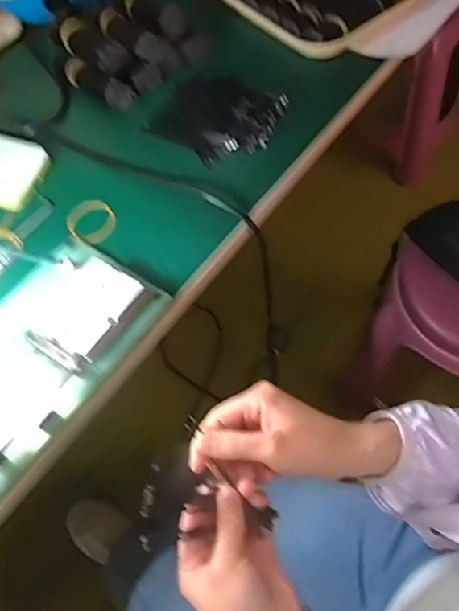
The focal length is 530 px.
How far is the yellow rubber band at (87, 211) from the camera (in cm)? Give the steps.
Opposite edges: (65, 222), (117, 222)
Physical size ≈ 4.9 cm
Size in the image = 117 - 65 = 52 px
Depth = focal length * physical size / size in the image = 530 * 4.9 / 52 = 49.9 cm
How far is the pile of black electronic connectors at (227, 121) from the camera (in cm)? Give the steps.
Opposite edges: (174, 91), (269, 143)
Physical size ≈ 11.6 cm
Size in the image = sqrt((269 - 174)^2 + (143 - 91)^2) = 108 px
Depth = focal length * physical size / size in the image = 530 * 11.6 / 108 = 56.9 cm
